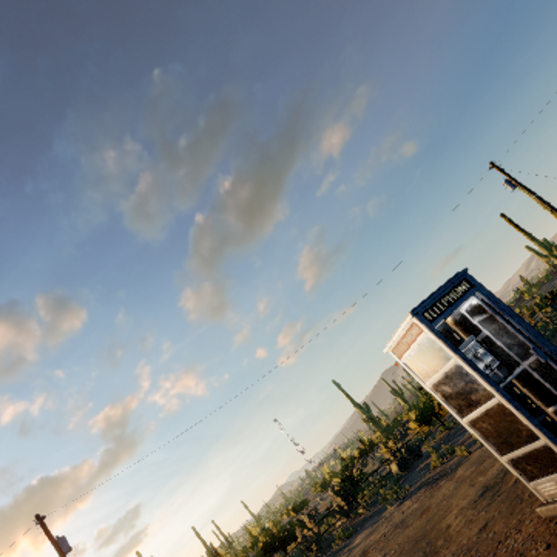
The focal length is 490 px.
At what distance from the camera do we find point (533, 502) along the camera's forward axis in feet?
21.5

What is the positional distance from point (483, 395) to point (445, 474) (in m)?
8.75

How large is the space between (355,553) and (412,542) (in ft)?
12.7

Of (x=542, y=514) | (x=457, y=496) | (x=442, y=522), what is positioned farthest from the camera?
(x=457, y=496)

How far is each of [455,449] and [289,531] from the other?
16.9 metres

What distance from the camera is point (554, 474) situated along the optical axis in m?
5.39

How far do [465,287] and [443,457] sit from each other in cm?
1189

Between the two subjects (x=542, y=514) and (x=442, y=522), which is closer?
(x=542, y=514)

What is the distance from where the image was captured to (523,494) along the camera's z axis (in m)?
7.05

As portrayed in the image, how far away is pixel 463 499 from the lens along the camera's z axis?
9.42m

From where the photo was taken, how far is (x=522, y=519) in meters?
6.21

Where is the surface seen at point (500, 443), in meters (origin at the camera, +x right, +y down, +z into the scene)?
(2.60, 1.98, 5.82)

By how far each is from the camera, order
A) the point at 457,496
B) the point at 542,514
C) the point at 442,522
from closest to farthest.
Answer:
1. the point at 542,514
2. the point at 442,522
3. the point at 457,496

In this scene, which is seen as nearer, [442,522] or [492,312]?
[492,312]

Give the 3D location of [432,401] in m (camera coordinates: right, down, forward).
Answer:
(9.47, 7.87, 30.65)

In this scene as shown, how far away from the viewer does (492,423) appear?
575 cm

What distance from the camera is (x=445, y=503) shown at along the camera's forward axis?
10238 millimetres

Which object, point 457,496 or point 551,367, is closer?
point 551,367

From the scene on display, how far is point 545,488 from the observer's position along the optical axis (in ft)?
18.5

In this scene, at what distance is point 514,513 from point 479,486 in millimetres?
2848

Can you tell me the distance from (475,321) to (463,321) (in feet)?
1.32

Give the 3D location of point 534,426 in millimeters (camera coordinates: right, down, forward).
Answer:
(2665, 1593, 5238)

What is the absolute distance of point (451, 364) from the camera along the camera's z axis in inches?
227
